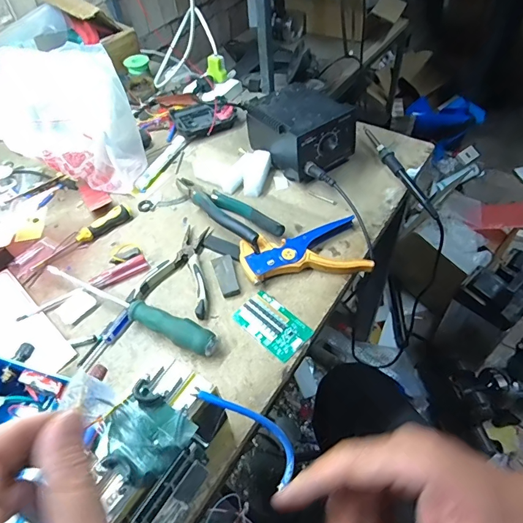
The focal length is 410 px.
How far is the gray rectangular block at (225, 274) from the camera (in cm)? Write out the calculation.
Edge pixels: (220, 256), (233, 296)
Real size across the view ≈ 5.6 cm
Size in pixels = √((233 − 220)² + (296 − 256)²) = 42 px
Distance from the camera = focal length × real size ÷ size in pixels = 410 × 5.6 ÷ 42 = 54.7 cm
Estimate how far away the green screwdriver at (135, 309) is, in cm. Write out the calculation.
Edge pixels: (48, 266), (216, 350)
Real size across the view ≈ 23.3 cm
Size in pixels = √((216 − 48)² + (350 − 266)²) = 188 px
Distance from the camera = focal length × real size ÷ size in pixels = 410 × 23.3 ÷ 188 = 50.8 cm
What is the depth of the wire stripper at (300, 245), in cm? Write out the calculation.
Edge pixels: (253, 284), (369, 259)
Real size across the view ≈ 15.8 cm
Size in pixels = √((369 − 253)² + (284 − 259)²) = 119 px
Distance from the camera = focal length × real size ÷ size in pixels = 410 × 15.8 ÷ 119 = 54.4 cm
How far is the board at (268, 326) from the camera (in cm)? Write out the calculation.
Edge pixels: (245, 302), (300, 349)
Real size across the view ≈ 8.8 cm
Size in pixels = √((300 − 245)² + (349 − 302)²) = 72 px
Distance from the camera = focal length × real size ÷ size in pixels = 410 × 8.8 ÷ 72 = 50.1 cm
